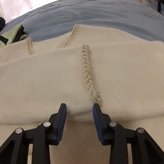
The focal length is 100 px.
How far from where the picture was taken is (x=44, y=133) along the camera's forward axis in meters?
0.06

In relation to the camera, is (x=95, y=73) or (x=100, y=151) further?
(x=95, y=73)

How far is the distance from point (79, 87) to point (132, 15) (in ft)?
1.29

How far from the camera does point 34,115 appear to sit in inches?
5.31

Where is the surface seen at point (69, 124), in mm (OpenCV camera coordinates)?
(-17, 59, 127)

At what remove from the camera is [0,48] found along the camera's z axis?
0.904ft

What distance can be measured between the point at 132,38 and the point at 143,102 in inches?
6.67

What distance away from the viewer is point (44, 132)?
0.07 m

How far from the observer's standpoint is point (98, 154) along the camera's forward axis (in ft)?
0.32

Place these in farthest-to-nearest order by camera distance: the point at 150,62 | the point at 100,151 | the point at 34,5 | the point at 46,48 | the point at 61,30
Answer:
the point at 34,5 → the point at 61,30 → the point at 46,48 → the point at 150,62 → the point at 100,151

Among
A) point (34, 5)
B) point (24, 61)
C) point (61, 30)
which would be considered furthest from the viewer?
point (34, 5)

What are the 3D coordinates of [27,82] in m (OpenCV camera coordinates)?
(-0.107, 0.001, 0.169)

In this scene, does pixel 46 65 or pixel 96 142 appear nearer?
pixel 96 142

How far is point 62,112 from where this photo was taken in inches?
3.86

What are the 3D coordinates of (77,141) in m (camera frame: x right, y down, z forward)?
(-0.006, 0.079, 0.111)

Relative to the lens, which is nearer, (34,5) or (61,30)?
(61,30)

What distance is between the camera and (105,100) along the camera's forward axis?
0.448 feet

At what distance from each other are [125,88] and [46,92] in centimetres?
12.9

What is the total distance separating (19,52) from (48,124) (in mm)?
267

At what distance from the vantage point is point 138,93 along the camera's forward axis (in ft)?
0.43

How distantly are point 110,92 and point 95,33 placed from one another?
0.17m

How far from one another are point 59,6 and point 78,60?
59.7 centimetres

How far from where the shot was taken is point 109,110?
0.416 ft
